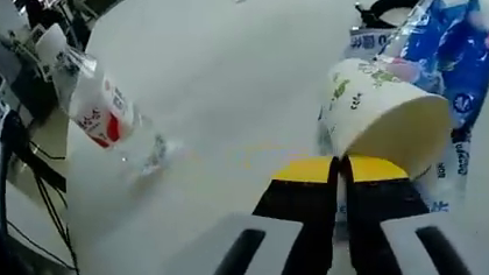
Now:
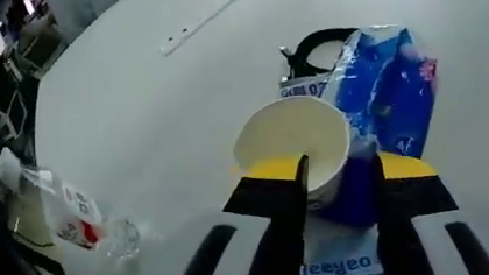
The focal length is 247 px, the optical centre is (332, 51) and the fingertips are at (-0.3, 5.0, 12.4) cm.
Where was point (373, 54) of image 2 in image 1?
[442, 17]
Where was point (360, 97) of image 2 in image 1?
[426, 49]
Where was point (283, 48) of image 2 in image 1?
[358, 3]
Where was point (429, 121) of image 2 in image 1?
[488, 86]
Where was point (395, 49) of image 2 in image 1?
[463, 13]
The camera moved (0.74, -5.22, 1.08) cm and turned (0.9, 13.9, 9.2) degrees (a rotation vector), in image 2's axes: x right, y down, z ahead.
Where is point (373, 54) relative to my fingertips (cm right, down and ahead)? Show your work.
In image 1: (442, 17)
Lens distortion: too large to triangulate
Depth ≈ 26.2 cm
Right of the camera = (x - centre x) × depth / focal length = (373 - 332) × 26.2 / 247 = 4.3 cm
Down from the camera = (y - centre y) × depth / focal length = (54 - 51) × 26.2 / 247 = 0.3 cm
Offset = (right, down, depth) - fingertips = (4.3, 0.3, 26.2) - (-0.3, 5.0, 12.4) = (4.6, -4.7, 13.8) cm
Between the fingers? no
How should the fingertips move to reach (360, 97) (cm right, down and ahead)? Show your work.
In image 1: (426, 49)
Lens distortion: small
Without the rotation = (426, 49) rotated by (-0.9, -13.9, -9.2) degrees = (361, 43)
Shift in y = 43 - 97 = -54 px
Pixels from centre = 43 - 51 = -8 px
Depth = (focal length × move down - pixels from centre × move ahead) / shift = (247 × (-5.22) - (-8) × 1.08) / (-54) = (-1289.34 - (-8.64)) / (-54) = -1280.7 / (-54) = 23.7 cm
Right of the camera = (x - centre x) × depth / focal length = (360 - 332) × 23.7 / 247 = 2.7 cm
Down from the camera = (y - centre y) × depth / focal length = (97 - 51) × 23.7 / 247 = 4.4 cm
Offset = (right, down, depth) - fingertips = (2.7, 4.4, 23.7) - (-0.3, 5.0, 12.4) = (3.0, -0.6, 11.3) cm
Between the fingers? no
